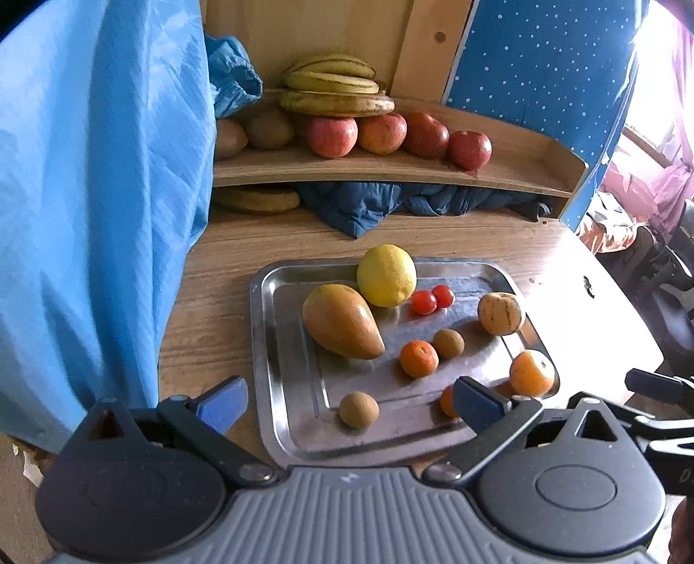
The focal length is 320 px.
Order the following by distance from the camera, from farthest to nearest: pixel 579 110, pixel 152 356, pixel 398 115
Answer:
pixel 579 110, pixel 398 115, pixel 152 356

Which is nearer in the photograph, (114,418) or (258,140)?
(114,418)

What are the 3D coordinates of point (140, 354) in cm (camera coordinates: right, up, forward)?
(-15.5, -4.1, 19.7)

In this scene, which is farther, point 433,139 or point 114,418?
point 433,139

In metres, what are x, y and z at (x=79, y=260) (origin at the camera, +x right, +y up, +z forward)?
(-0.192, 0.027, 0.165)

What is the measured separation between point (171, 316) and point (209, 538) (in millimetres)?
273

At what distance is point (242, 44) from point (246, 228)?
9.81 inches

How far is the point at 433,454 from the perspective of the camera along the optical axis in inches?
8.95

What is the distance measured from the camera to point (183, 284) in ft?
0.971

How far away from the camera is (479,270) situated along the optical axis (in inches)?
15.12

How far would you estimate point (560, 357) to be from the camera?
0.323 metres

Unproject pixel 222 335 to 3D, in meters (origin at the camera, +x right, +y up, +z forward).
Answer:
(-0.114, -0.032, 0.268)

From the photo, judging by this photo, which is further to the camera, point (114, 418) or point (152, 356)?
point (152, 356)

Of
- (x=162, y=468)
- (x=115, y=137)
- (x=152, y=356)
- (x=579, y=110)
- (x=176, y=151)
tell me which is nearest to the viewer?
(x=162, y=468)

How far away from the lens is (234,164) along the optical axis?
1.092ft

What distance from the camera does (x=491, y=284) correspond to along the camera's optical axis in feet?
1.251

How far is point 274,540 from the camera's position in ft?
0.133

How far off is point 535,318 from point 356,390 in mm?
256

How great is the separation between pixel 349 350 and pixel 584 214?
0.769 metres

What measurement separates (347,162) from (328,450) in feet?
1.074

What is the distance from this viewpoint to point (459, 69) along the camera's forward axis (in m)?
0.386

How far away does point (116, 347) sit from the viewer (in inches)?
8.03

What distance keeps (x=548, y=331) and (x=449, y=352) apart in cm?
17.0
